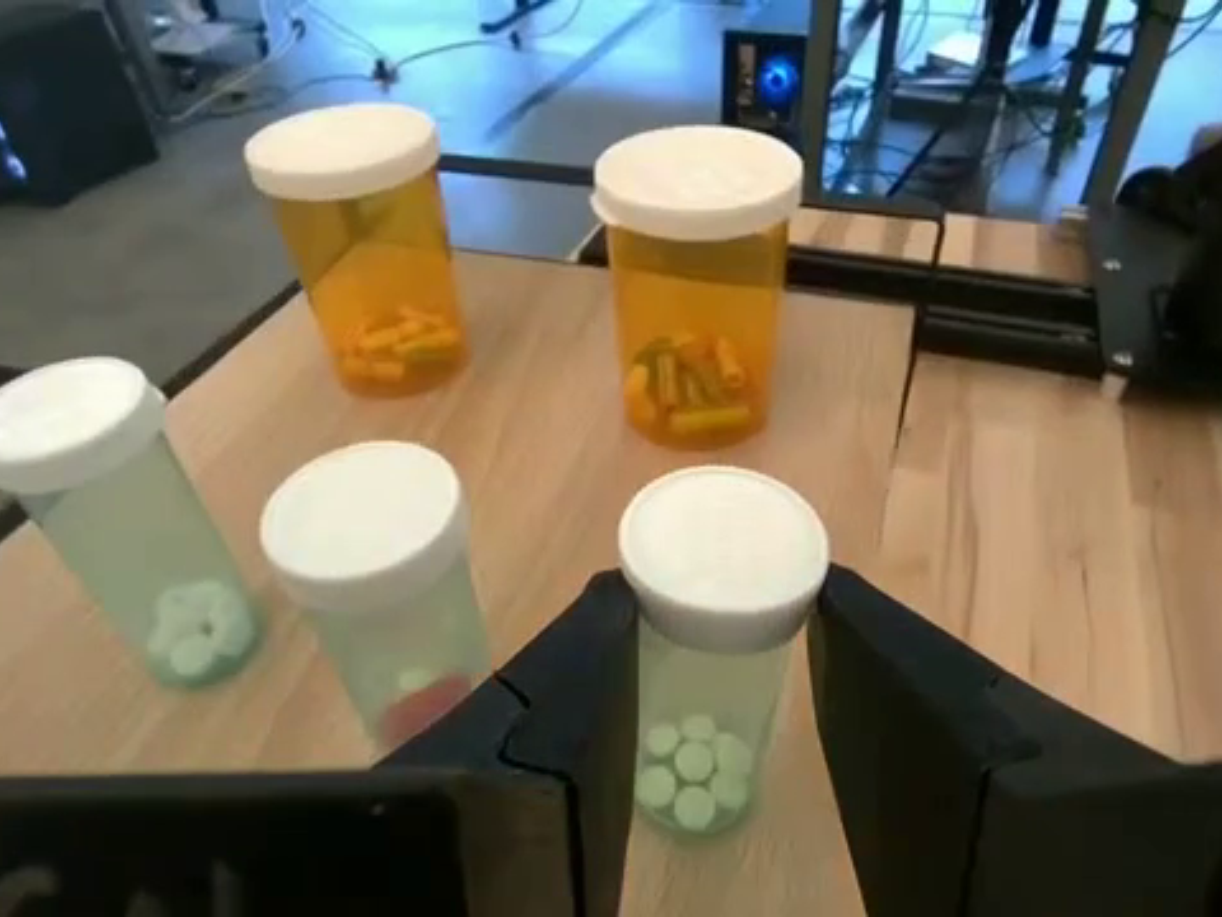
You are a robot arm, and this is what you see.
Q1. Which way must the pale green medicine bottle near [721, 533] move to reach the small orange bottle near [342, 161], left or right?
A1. Left

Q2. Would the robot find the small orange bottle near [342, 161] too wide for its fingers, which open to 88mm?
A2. No

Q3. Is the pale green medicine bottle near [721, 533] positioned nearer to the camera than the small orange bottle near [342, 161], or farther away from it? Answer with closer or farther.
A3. Closer

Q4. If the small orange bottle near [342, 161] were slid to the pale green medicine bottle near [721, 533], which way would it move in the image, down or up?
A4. Down

